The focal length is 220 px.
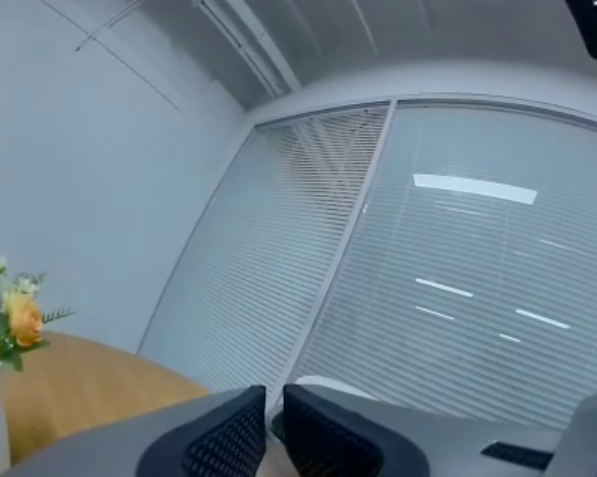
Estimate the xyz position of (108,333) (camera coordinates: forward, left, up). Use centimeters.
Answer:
(97.2, 111.9, -52.5)

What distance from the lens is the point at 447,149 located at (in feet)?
2.827

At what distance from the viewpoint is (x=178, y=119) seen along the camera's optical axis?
4.342 ft

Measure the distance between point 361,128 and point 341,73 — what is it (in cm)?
72.3

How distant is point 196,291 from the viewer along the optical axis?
109.7 centimetres

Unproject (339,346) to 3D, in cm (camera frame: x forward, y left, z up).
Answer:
(68.0, -14.1, -34.9)

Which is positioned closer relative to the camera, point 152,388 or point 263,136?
point 152,388

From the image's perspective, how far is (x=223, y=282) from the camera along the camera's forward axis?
1.043 meters

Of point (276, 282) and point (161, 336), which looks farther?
point (161, 336)

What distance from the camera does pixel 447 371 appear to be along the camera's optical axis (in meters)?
0.508

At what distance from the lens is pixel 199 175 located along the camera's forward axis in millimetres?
1462

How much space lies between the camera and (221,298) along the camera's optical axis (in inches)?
39.24

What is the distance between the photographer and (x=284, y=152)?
135.6 cm

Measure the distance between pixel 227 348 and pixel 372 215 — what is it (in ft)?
2.639

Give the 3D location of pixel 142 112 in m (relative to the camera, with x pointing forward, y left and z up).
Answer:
(1.134, 0.916, 0.815)

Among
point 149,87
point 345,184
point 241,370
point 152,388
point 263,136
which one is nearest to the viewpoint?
point 152,388

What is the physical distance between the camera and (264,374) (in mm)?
716

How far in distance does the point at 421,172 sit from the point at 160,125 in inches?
57.61

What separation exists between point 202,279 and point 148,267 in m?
0.412

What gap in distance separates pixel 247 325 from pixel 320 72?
6.342 ft

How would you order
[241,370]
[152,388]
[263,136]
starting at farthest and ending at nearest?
[263,136] > [241,370] > [152,388]

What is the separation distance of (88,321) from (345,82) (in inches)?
85.78

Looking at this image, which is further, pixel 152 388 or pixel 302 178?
pixel 302 178
